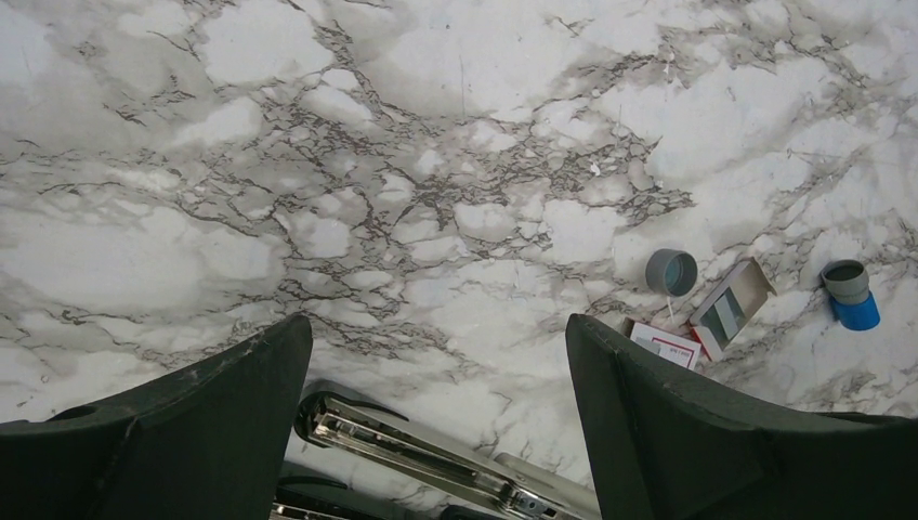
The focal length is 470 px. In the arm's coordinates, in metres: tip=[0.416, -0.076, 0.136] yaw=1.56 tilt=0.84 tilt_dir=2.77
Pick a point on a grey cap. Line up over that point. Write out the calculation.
Grey cap: at (671, 271)
Where the gripper would land: (367, 279)
Gap right in the picture ≈ 0.203 m
Gap up in the picture ≈ -0.002 m
Picture right, in the arm's axes = (cos(yaw), sin(yaw)) = (cos(1.56), sin(1.56)) = (0.011, 1.000)
Picture up, in the arm's axes = (-sin(yaw), cos(yaw)) = (-1.000, 0.011)
Move = gap right × picture right + gap up × picture up = 0.203 × (0.011, 1.000) + (-0.002) × (-1.000, 0.011) = (0.004, 0.203) m
Target = tip + move = (0.416, -0.076) + (0.004, 0.203) = (0.420, 0.127) m
Distance to move = √(0.004² + 0.203²) = 0.203 m
Lined up already (within 0.02 m)? 0.203 ≥ 0.02, so no
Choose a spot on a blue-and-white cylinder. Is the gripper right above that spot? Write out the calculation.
Blue-and-white cylinder: at (850, 295)
Where the gripper would land: (367, 279)
Gap right in the picture ≈ 0.396 m
Gap up in the picture ≈ -0.030 m
Picture right, in the arm's axes = (cos(yaw), sin(yaw)) = (cos(1.56), sin(1.56)) = (0.011, 1.000)
Picture up, in the arm's axes = (-sin(yaw), cos(yaw)) = (-1.000, 0.011)
Move = gap right × picture right + gap up × picture up = 0.396 × (0.011, 1.000) + (-0.030) × (-1.000, 0.011) = (0.034, 0.396) m
Target = tip + move = (0.416, -0.076) + (0.034, 0.396) = (0.450, 0.320) m
Distance to move = √(0.034² + 0.396²) = 0.397 m
Lined up (within 0.02 m)? 0.397 ≥ 0.02, so no
